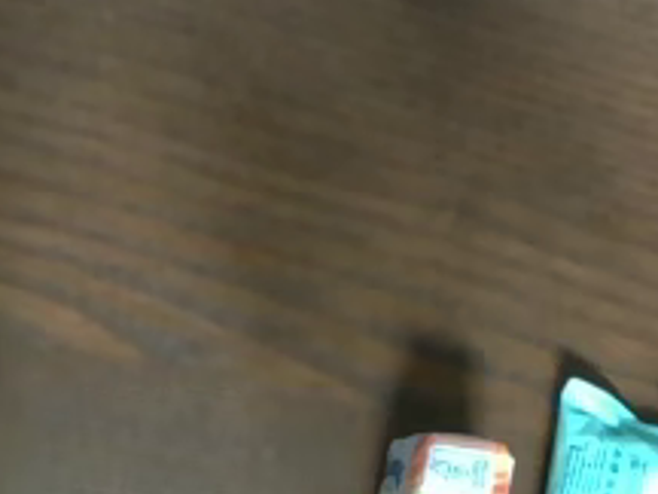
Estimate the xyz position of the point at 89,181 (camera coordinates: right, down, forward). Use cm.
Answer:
(-7.6, -2.0, 33.2)

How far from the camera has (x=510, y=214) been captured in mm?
342

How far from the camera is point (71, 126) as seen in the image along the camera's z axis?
33.6cm

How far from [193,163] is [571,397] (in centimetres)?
14.7

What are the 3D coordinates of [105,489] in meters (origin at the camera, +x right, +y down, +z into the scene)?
(-0.069, 0.076, 0.311)

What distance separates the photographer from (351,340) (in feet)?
1.08

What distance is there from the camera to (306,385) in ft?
1.06

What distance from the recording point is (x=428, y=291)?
0.33 meters

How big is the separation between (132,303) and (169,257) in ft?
0.06

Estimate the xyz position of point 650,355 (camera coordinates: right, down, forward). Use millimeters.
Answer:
(113, 38, 336)

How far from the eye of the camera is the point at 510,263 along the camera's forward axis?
0.34 meters

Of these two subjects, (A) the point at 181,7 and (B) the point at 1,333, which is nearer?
(B) the point at 1,333

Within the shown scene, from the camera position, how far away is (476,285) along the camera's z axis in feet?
1.10

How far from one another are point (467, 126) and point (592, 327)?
83 mm

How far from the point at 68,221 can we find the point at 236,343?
65 mm

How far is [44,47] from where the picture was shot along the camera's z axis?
341 mm

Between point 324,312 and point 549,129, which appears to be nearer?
point 324,312

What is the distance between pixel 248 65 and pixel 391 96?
1.94 inches

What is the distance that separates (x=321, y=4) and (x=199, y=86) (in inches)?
2.03

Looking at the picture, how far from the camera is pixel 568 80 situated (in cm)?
35.6

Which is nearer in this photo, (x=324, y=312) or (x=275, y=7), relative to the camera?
(x=324, y=312)
